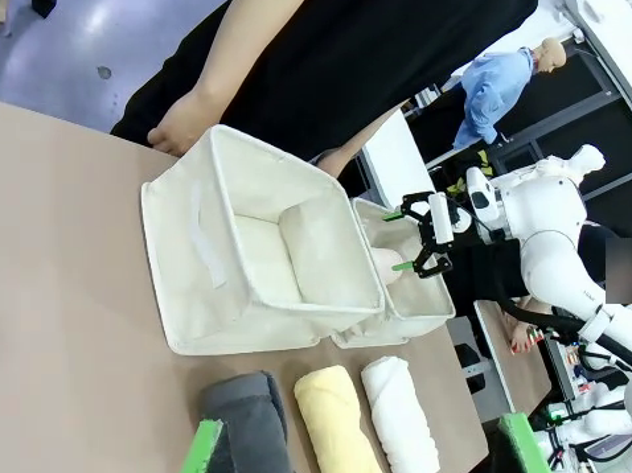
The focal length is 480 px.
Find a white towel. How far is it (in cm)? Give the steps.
Pixel: (398, 415)
Edge pixels: (375, 429), (424, 412)
Size in the image = sqrt((424 - 375)**2 + (429 - 412)**2) = 52 px
Actual size ~ 8.4 cm
Depth = focal length * actual size / size in the image = 480 * 8.4 / 52 = 77.5 cm
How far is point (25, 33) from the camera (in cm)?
126.5
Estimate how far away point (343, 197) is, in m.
0.702
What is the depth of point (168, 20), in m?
2.069
